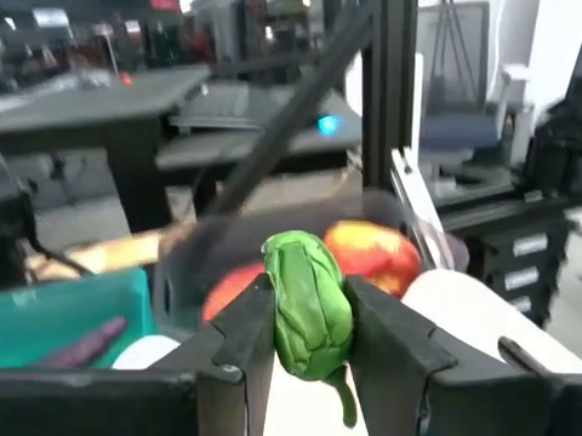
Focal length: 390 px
Taking 20 centimeters as the threshold, is the small green lobed vegetable seen at (308,303) beyond it from the camera? Return JSON.
=> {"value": false}
please estimate depth for the surface at (517,112)
(Unit: centimetres) Return JSON.
=> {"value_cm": 202.3}
Where along the depth axis is the surface at (528,153), counting from the camera? (Unit: centimetres) Return JSON.
=> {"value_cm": 47.4}
Is the surface at (206,257) nearer than 72 centimeters to the camera or not? Return JSON.
=> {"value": true}
